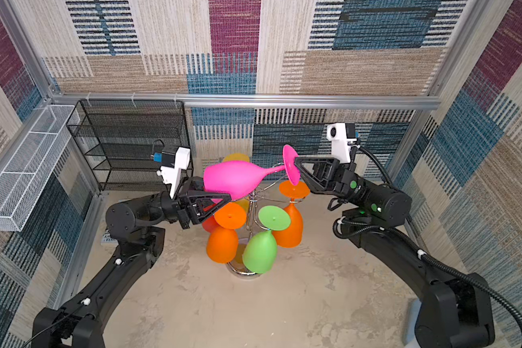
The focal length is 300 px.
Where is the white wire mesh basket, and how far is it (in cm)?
(7, 206), 71.3 cm
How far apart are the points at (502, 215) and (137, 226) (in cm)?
85.6
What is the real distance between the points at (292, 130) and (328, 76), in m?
0.22
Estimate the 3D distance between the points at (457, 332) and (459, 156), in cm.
63.3
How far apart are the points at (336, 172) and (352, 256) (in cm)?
53.1
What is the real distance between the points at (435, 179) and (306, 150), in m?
0.44
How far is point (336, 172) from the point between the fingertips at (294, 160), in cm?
8.3
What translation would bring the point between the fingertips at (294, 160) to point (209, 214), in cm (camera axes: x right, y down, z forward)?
-16.2, 10.4, -0.8
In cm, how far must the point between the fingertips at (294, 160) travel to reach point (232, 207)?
19.9
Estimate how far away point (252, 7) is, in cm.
78.4
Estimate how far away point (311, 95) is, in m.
0.99
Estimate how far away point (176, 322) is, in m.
0.88
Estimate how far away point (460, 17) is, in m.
0.82
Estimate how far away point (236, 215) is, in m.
0.70
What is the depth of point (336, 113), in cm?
104.8
